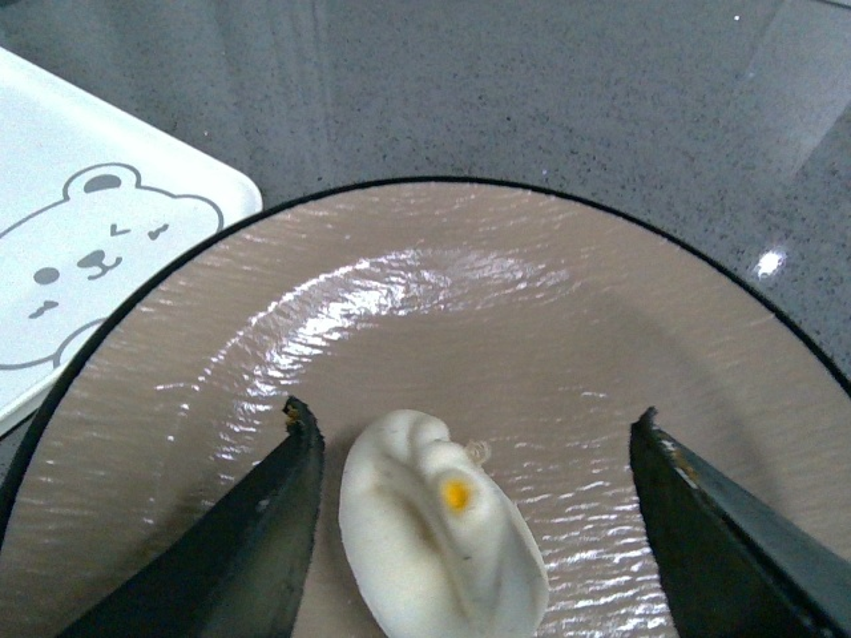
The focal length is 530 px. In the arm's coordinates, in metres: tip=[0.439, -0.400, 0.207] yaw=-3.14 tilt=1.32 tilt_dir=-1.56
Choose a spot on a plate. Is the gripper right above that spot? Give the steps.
Plate: at (509, 311)
Where the gripper would land: (465, 498)
Error right in the image: about 0.020 m
Error up in the image: about 0.082 m
Image right, in the arm's axes = (cos(yaw), sin(yaw)) = (cos(-3.14), sin(-3.14)) = (-1.000, -0.002)
Image up, in the arm's axes = (-sin(yaw), cos(yaw)) = (0.002, -1.000)
Move = error right * image right + error up * image up = 0.020 * (-1.000, -0.002) + 0.082 * (0.002, -1.000) = (-0.020, -0.082) m
Target = tip + move = (0.439, -0.400) + (-0.020, -0.082) = (0.419, -0.482) m
Distance to move = sqrt((-0.020)^2 + (-0.082)^2) = 0.084 m
Lined up (within 0.02 m)? 0.084 >= 0.02, so no
